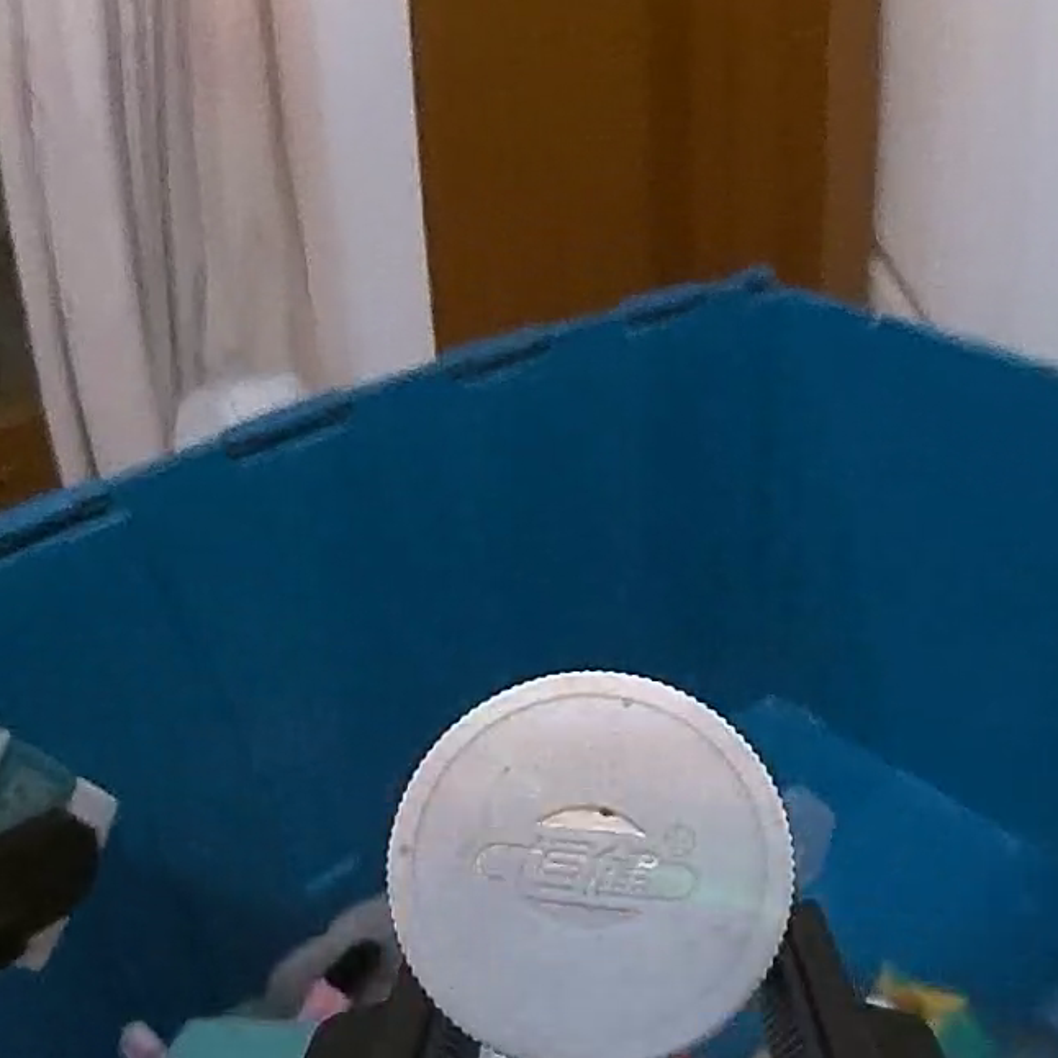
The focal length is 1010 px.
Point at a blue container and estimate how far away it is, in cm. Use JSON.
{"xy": [973, 595], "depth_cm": 57.2}
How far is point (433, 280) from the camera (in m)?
0.893
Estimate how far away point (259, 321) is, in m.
1.377
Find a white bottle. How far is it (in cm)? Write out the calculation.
Pixel: (592, 873)
Endpoints: (387, 873), (793, 873)
Span in pixels = 793 - 387 = 406 px
Actual span ≈ 3.6 cm
Depth = focal length * actual span / span in pixels = 1010 * 3.6 / 406 = 9.0 cm
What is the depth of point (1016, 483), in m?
0.525
